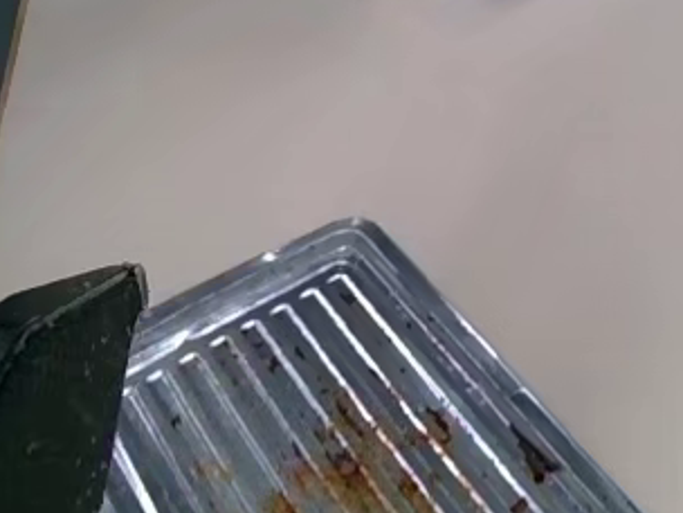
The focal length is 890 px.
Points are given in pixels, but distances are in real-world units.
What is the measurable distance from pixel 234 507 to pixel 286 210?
121 millimetres

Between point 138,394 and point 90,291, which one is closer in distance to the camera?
point 90,291

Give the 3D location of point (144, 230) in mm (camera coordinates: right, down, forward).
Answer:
(-76, -11, 354)

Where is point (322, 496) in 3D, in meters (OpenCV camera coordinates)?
(-0.005, 0.073, 0.280)

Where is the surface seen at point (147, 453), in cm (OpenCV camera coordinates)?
(-6.1, 6.2, 29.1)

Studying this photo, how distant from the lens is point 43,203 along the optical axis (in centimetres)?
36.8

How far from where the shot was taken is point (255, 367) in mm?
308

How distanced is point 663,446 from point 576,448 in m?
0.03

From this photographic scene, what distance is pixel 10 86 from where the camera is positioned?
416 millimetres

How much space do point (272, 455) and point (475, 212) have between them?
0.403ft

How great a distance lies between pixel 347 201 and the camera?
1.165 feet

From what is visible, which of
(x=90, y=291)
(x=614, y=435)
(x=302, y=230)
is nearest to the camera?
(x=90, y=291)

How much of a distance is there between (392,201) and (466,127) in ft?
0.17

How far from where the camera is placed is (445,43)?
1.339 feet

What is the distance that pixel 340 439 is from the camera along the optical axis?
29.1cm

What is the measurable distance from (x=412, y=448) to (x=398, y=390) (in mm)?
21

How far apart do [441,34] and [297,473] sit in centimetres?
22.2

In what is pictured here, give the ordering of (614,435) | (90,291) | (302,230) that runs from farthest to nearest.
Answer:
(302,230) > (614,435) > (90,291)

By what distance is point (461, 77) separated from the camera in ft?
1.29

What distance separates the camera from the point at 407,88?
0.39 m

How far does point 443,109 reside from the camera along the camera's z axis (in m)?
0.38

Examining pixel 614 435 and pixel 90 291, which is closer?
pixel 90 291
